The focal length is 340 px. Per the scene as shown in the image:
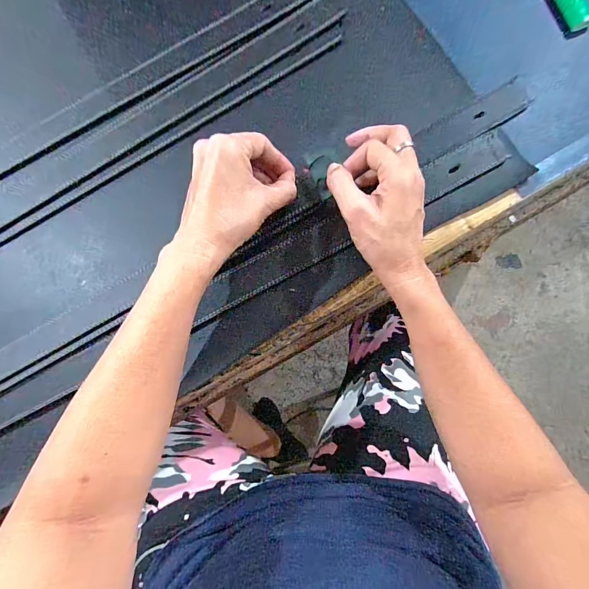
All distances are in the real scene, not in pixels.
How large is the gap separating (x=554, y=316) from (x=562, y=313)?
0.034m

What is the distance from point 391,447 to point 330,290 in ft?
0.636

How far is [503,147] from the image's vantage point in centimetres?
32.4

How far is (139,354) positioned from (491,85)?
0.398 meters

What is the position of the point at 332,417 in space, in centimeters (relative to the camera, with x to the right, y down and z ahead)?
(5.0, 16.2, 43.3)

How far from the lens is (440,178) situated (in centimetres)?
32.8

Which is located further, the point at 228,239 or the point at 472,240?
the point at 472,240

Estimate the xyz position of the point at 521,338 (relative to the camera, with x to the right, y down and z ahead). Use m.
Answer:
(0.714, 0.141, 1.028)

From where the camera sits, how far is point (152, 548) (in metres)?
0.360

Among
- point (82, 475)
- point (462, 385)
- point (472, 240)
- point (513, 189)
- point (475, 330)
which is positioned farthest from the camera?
point (475, 330)

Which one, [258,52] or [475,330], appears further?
[475,330]

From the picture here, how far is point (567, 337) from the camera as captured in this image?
3.356 ft

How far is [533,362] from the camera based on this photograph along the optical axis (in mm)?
1015

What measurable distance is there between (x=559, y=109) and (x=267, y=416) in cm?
79.1

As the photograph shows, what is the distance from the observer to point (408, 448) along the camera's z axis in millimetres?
361

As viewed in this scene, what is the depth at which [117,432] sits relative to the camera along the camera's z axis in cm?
22.8

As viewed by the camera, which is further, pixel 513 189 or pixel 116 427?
pixel 513 189

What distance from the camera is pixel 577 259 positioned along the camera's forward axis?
3.491 feet

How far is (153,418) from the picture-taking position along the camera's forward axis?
0.817 feet

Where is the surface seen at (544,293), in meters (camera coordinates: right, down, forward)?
(0.800, -0.001, 1.049)

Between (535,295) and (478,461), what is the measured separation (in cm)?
101.8

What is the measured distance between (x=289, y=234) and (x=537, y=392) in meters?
1.073

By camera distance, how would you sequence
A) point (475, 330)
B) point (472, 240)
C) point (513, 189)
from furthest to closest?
point (475, 330) > point (472, 240) > point (513, 189)
